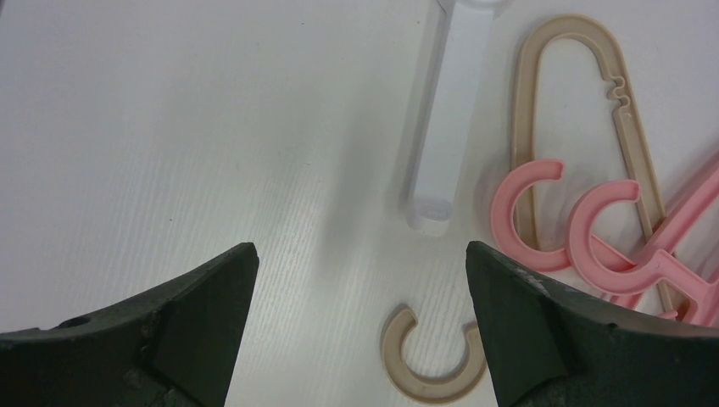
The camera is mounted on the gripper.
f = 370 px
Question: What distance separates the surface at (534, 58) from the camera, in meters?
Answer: 0.268 meters.

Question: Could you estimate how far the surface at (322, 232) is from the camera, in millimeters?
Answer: 268 millimeters.

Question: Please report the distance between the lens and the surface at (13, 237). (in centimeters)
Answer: 26.4 centimeters.

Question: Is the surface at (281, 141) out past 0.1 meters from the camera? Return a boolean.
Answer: True

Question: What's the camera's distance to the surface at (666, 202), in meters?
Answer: 0.272 meters.

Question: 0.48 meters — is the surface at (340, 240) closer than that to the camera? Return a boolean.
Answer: True

